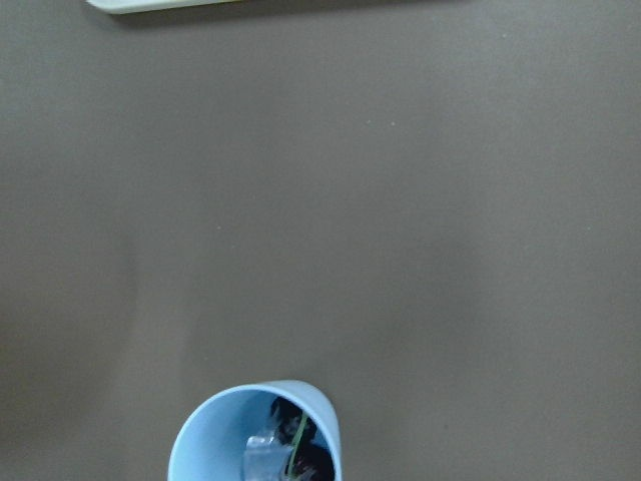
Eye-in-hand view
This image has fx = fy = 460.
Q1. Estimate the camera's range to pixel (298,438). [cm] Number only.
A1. 23.8

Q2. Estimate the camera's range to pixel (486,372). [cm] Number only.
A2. 25.8

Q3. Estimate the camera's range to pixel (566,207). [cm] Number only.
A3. 26.4

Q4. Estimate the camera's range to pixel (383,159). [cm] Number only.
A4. 28.5

